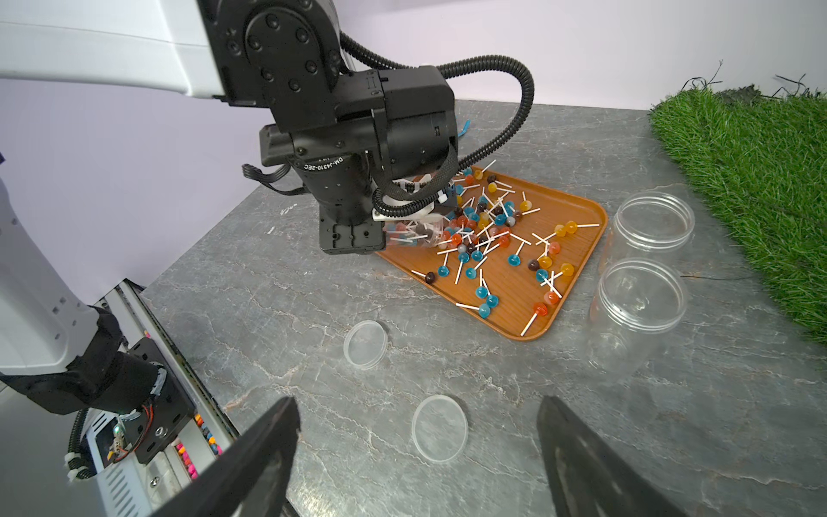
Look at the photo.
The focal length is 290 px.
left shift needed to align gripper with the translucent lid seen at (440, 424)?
No

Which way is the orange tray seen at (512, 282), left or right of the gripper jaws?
right

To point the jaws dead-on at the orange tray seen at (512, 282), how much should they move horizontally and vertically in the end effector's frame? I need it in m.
right: 0.120 / down: 0.108

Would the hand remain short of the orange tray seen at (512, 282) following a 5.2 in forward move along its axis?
Yes

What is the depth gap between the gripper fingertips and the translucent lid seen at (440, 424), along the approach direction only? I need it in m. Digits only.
0.128

